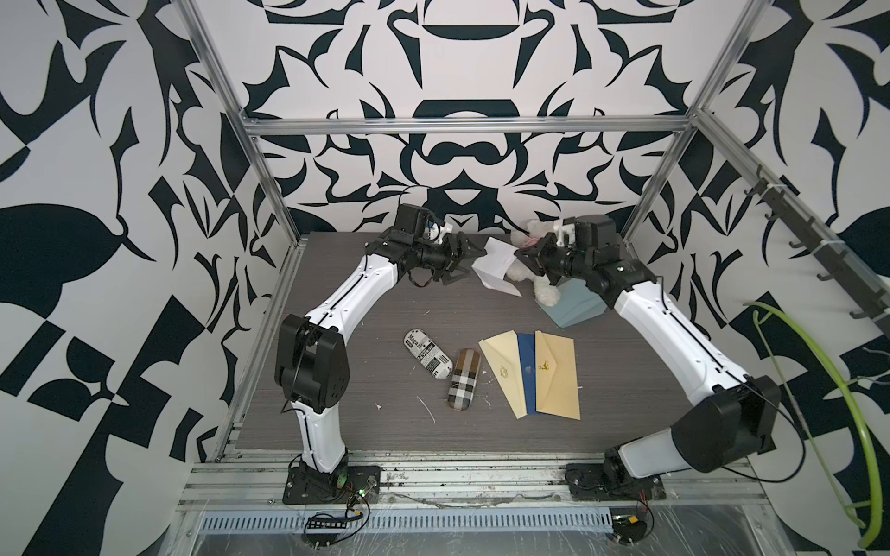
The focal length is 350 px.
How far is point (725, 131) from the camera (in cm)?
83.0
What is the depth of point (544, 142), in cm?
100.1
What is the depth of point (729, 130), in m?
0.828
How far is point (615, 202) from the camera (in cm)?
117.7
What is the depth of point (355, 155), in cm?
100.8
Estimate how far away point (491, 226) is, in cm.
124.3
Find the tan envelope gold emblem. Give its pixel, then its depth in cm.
(556, 384), 88.4 cm
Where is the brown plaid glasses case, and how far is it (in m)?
(462, 384), 0.861 m
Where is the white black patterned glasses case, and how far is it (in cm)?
(422, 347), 92.3 cm
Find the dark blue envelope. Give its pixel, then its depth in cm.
(527, 342), 95.7 cm
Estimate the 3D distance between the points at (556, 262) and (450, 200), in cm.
55.8
